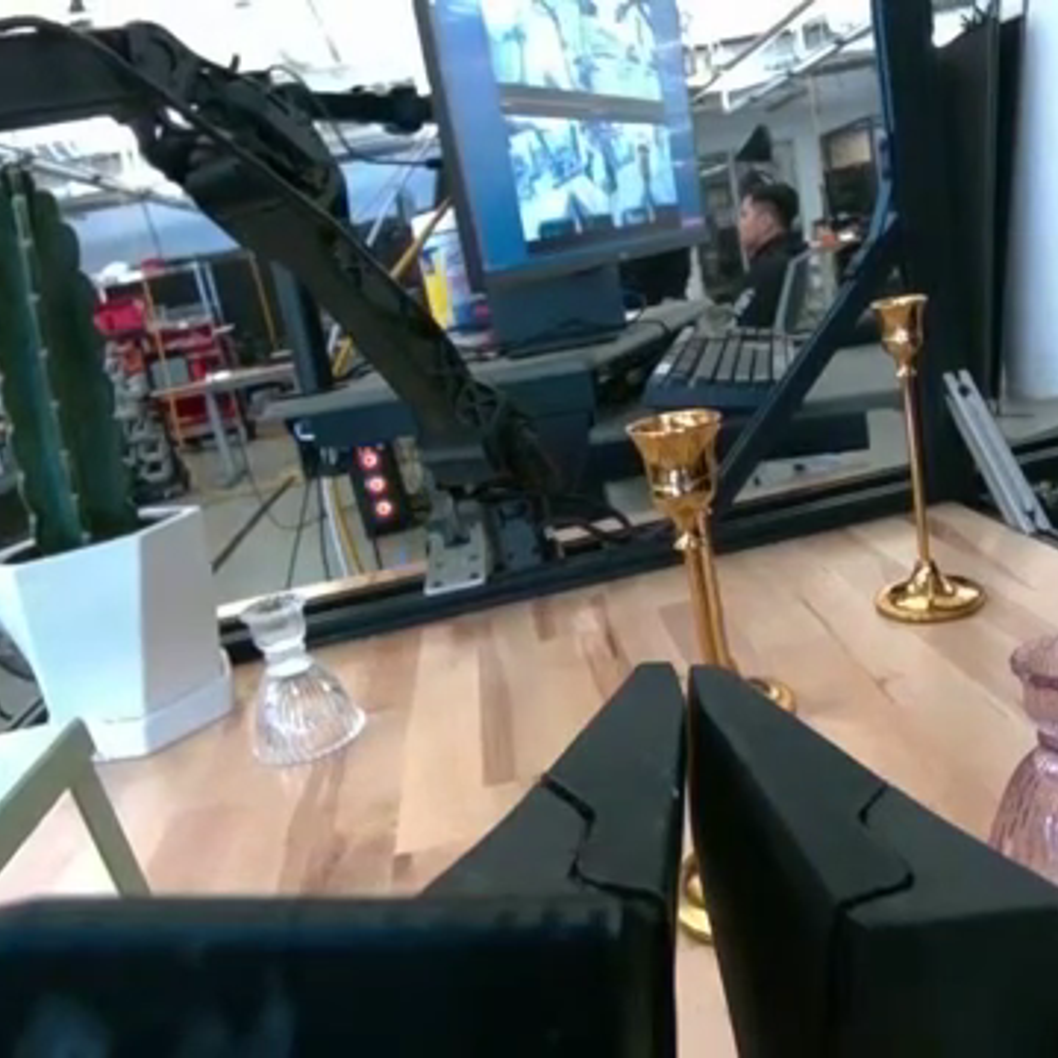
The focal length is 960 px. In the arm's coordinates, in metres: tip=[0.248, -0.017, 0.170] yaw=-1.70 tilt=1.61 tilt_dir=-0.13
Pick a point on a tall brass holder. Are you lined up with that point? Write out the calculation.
Tall brass holder: pixel (677, 439)
Going straight down, the gripper lands: below the image
Offset right in the image: about 0.014 m
Offset up in the image: about 0.248 m
Image right, in the arm's axes = (cos(yaw), sin(yaw)) = (cos(-1.70), sin(-1.70)) = (-0.129, -0.992)
Image up, in the arm's axes = (-sin(yaw), cos(yaw)) = (0.992, -0.129)
Move = offset right * image right + offset up * image up = 0.014 * (-0.129, -0.992) + 0.248 * (0.992, -0.129) = (0.244, -0.046) m
Goal = tip + move = (0.248, -0.017) + (0.244, -0.046) = (0.492, -0.063) m
Length of the move = sqrt(0.244^2 + (-0.046)^2) = 0.248 m
Lined up (within 0.02 m)? 0.248 >= 0.02, so no
